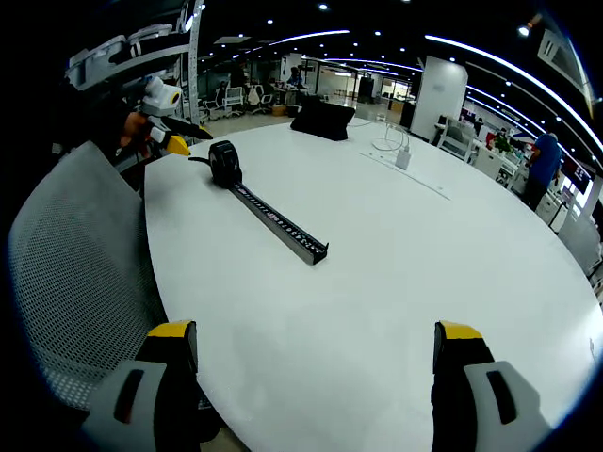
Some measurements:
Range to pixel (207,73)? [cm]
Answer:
340.9 cm
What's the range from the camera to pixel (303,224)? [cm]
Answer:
30.5 cm
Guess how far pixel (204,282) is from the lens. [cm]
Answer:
21.4 cm
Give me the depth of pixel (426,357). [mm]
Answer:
159 mm
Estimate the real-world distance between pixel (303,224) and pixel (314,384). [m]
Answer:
0.221 m
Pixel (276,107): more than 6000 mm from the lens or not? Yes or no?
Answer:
no
